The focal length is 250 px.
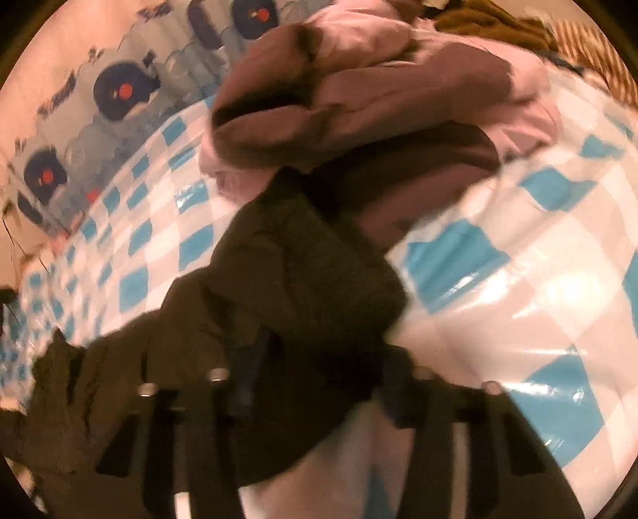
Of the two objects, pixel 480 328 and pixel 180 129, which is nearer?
pixel 480 328

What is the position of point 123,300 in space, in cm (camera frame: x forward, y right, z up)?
(22.7, -24.1, -4.2)

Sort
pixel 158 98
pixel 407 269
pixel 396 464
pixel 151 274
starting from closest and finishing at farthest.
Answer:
pixel 396 464, pixel 407 269, pixel 151 274, pixel 158 98

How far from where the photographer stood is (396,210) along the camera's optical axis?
0.130m

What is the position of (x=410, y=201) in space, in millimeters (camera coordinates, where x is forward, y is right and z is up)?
(129, 51, 36)

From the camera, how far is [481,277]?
4.43 inches

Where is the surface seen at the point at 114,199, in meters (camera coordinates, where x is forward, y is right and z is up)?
(0.380, -0.452, 0.145)

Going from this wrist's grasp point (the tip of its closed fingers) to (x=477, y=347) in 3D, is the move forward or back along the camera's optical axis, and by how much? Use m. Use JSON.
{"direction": "back", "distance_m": 0.030}

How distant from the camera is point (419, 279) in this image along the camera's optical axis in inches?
5.03

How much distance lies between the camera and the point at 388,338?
0.391 ft

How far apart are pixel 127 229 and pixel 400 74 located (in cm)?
43.1

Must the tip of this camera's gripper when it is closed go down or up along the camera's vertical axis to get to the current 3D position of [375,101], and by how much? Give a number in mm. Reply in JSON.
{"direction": "up", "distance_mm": 108}

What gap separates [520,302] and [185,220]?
0.339 metres

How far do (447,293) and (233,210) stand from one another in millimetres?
221

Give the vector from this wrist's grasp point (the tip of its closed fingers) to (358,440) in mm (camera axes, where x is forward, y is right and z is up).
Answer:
(-34, 17, -47)

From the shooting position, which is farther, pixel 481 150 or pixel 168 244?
pixel 168 244

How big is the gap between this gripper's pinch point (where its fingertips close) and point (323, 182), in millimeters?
86

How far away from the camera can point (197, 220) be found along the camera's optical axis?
268 mm

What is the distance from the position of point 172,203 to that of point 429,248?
1.112 feet

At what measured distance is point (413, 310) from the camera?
12.1 cm

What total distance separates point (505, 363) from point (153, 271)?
32.6 centimetres

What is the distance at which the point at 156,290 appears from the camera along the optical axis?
21.8 centimetres

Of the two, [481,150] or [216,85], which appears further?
[216,85]

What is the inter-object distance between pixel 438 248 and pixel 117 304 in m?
0.345

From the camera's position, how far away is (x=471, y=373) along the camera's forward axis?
0.095 m

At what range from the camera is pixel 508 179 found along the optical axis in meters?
0.120

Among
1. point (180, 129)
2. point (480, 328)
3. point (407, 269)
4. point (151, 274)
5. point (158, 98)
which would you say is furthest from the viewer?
point (158, 98)
